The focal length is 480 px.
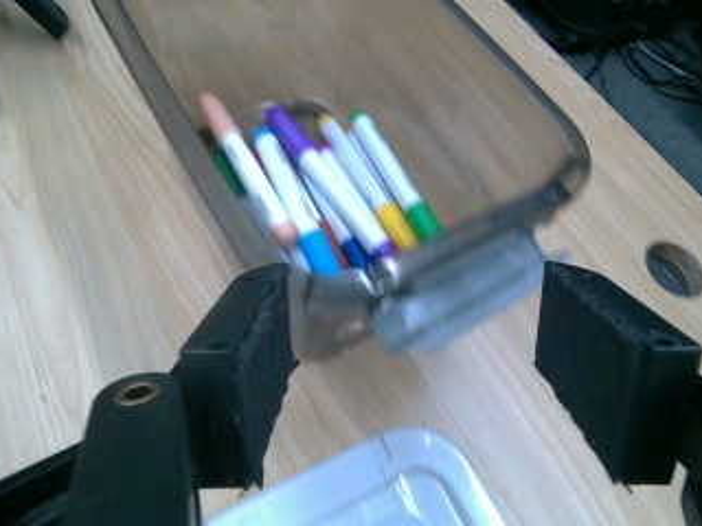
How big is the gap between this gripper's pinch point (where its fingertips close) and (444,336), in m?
0.069

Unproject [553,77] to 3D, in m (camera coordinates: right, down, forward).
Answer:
(0.194, -0.177, 0.444)

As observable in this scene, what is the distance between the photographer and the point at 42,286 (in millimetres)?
277

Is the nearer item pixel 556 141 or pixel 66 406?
pixel 556 141

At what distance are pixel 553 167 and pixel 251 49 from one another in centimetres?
23.2

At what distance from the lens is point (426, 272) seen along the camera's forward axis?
17.2 cm

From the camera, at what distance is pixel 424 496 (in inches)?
9.68

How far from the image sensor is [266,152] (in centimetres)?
31.0

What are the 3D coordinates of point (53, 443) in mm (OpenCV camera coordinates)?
(-144, 88, 238)

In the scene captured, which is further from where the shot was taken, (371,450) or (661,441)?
(371,450)

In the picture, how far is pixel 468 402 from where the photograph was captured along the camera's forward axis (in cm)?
27.5

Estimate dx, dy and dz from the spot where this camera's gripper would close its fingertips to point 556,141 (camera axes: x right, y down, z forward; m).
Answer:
(0.082, -0.064, 0.108)

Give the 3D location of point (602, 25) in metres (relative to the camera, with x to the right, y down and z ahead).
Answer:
(0.818, -0.775, 1.503)

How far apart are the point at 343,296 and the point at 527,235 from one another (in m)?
0.093

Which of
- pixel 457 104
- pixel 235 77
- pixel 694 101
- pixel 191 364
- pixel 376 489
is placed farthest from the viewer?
pixel 694 101

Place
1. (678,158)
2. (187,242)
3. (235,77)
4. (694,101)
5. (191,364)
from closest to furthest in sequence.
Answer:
(191,364)
(187,242)
(235,77)
(678,158)
(694,101)

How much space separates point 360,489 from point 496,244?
0.467 ft

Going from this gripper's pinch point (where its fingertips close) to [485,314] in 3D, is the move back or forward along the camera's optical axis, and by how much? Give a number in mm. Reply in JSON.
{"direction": "forward", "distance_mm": 71}

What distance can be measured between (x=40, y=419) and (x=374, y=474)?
0.168 meters

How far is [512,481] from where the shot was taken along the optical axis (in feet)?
0.838

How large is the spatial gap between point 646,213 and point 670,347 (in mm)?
367

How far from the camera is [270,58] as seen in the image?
349 mm

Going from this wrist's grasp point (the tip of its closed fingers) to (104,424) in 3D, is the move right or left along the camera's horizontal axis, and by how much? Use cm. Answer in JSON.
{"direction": "left", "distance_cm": 4.4}

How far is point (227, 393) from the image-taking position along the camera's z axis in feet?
0.222

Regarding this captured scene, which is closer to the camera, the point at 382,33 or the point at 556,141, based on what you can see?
the point at 556,141

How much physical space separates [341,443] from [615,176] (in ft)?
1.032

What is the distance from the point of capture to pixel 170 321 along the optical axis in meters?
0.276
